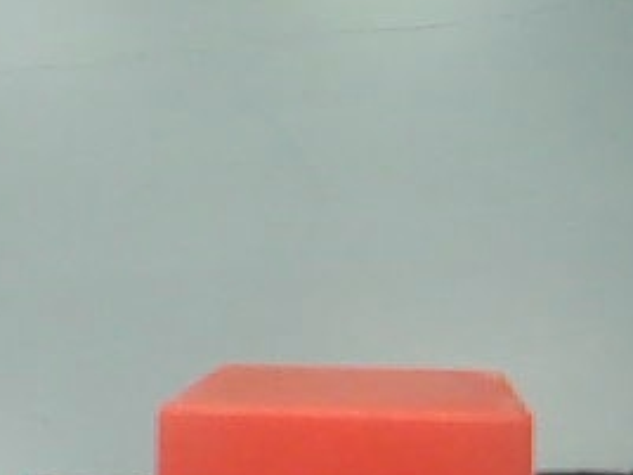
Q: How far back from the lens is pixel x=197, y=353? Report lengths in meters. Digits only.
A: 1.381
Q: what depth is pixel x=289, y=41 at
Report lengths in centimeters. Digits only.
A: 174.3
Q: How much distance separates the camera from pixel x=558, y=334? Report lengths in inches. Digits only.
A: 50.7
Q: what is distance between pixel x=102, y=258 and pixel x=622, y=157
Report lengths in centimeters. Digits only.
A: 64.6
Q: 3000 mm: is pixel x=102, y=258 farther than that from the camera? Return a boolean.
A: false
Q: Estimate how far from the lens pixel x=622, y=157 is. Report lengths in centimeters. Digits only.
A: 137.4
